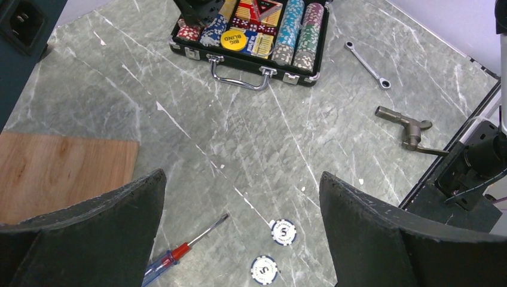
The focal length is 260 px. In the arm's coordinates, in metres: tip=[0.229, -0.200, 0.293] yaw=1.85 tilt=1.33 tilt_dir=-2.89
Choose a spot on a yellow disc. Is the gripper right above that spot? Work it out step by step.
Yellow disc: at (233, 40)
Spot straight below the gripper: (232, 232)
Offset right in the image ~ -0.013 m
Offset up in the image ~ 0.349 m
Image right, in the arm's axes = (cos(yaw), sin(yaw)) = (cos(1.85), sin(1.85)) = (-0.276, 0.961)
Image up, in the arm's axes = (-sin(yaw), cos(yaw)) = (-0.961, -0.276)
Move = offset right * image right + offset up * image up = -0.013 * (-0.276, 0.961) + 0.349 * (-0.961, -0.276) = (-0.332, -0.109) m
Target = tip + move = (0.229, -0.200) + (-0.332, -0.109) = (-0.103, -0.309) m
Length of the move = sqrt((-0.332)**2 + (-0.109)**2) = 0.349 m
Lined up (within 0.02 m)? 0.349 >= 0.02, so no
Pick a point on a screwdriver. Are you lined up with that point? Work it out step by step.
Screwdriver: at (168, 260)
Spot straight below the gripper: (232, 232)
Offset right in the image ~ -0.089 m
Offset up in the image ~ -0.041 m
Image right, in the arm's axes = (cos(yaw), sin(yaw)) = (cos(1.85), sin(1.85)) = (-0.276, 0.961)
Image up, in the arm's axes = (-sin(yaw), cos(yaw)) = (-0.961, -0.276)
Move = offset right * image right + offset up * image up = -0.089 * (-0.276, 0.961) + (-0.041) * (-0.961, -0.276) = (0.064, -0.074) m
Target = tip + move = (0.229, -0.200) + (0.064, -0.074) = (0.293, -0.274) m
Length of the move = sqrt(0.064**2 + (-0.074)**2) = 0.098 m
Lined up (within 0.02 m)? 0.098 >= 0.02, so no
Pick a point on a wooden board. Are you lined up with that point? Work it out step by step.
Wooden board: at (58, 170)
Spot straight below the gripper: (232, 232)
Offset right in the image ~ -0.277 m
Offset up in the image ~ 0.087 m
Image right, in the arm's axes = (cos(yaw), sin(yaw)) = (cos(1.85), sin(1.85)) = (-0.276, 0.961)
Image up, in the arm's axes = (-sin(yaw), cos(yaw)) = (-0.961, -0.276)
Move = offset right * image right + offset up * image up = -0.277 * (-0.276, 0.961) + 0.087 * (-0.961, -0.276) = (-0.007, -0.290) m
Target = tip + move = (0.229, -0.200) + (-0.007, -0.290) = (0.222, -0.490) m
Length of the move = sqrt((-0.007)**2 + (-0.290)**2) = 0.290 m
Lined up (within 0.02 m)? 0.290 >= 0.02, so no
